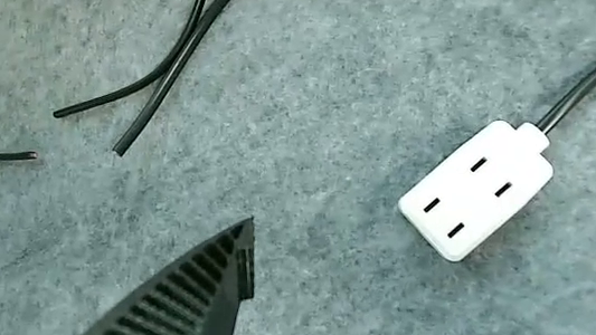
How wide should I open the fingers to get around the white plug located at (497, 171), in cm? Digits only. 2.9
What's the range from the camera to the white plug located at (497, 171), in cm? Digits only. 17.6
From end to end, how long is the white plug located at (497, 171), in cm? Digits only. 5.5
